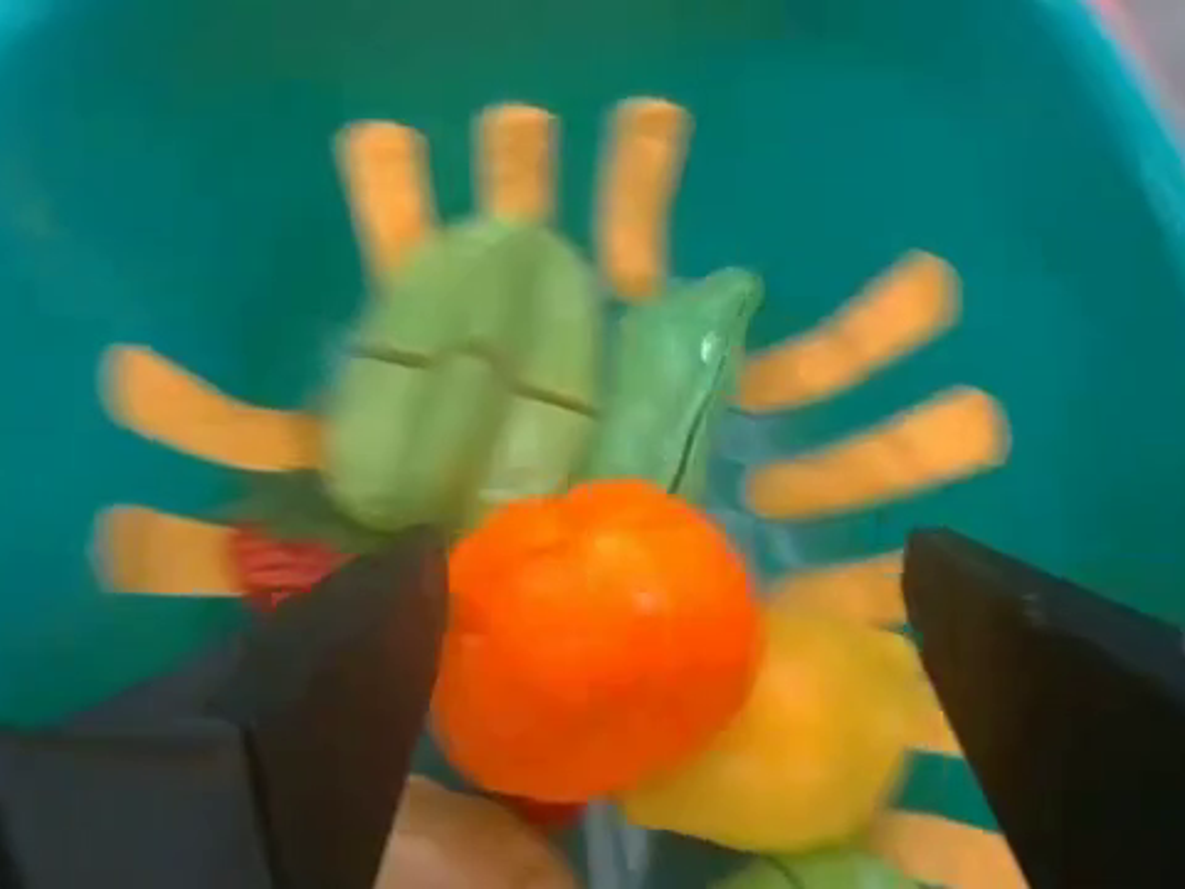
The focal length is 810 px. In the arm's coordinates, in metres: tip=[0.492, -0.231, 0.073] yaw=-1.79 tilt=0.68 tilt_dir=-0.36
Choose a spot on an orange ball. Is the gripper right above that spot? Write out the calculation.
Orange ball: at (606, 621)
Going straight down, the gripper lands at: (658, 577)
Error right in the picture ~ -0.008 m
Error up in the picture ~ -0.006 m
Picture right, in the arm's axes = (cos(yaw), sin(yaw)) = (cos(-1.79), sin(-1.79)) = (-0.217, -0.976)
Picture up, in the arm's axes = (-sin(yaw), cos(yaw)) = (0.976, -0.217)
Move = error right * picture right + error up * picture up = -0.008 * (-0.217, -0.976) + (-0.006) * (0.976, -0.217) = (-0.004, 0.009) m
Target = tip + move = (0.492, -0.231) + (-0.004, 0.009) = (0.488, -0.222) m
Distance to move = sqrt((-0.004)**2 + 0.009**2) = 0.010 m
Lined up (within 0.02 m)? 0.010 < 0.02, so yes
